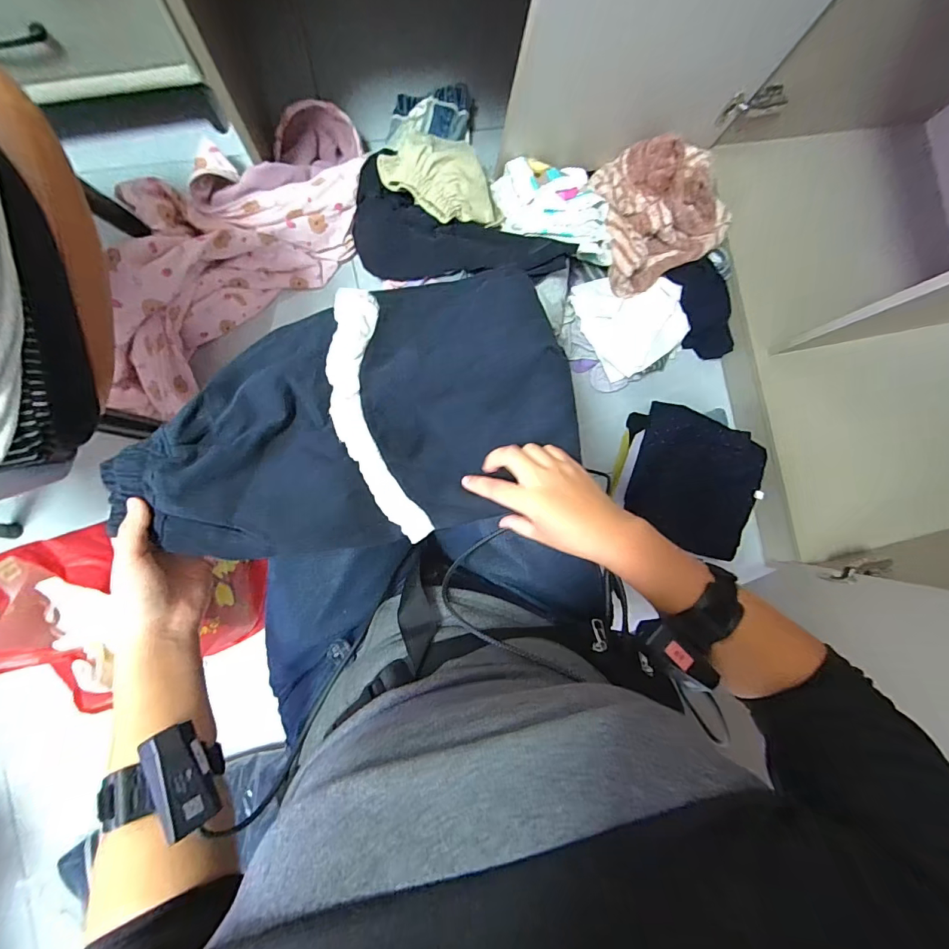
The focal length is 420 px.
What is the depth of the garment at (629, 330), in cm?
88.3
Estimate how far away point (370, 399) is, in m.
0.379
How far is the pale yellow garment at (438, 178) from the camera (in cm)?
76.4
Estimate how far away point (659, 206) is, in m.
0.757
